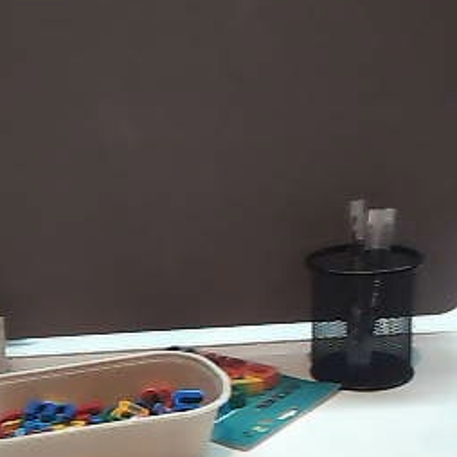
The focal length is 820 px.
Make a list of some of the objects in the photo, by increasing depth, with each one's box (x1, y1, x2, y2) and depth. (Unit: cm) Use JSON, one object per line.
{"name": "teal card", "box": [212, 374, 340, 450], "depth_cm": 58.6}
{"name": "black mesh pen holder", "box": [306, 245, 423, 390], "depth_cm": 63.1}

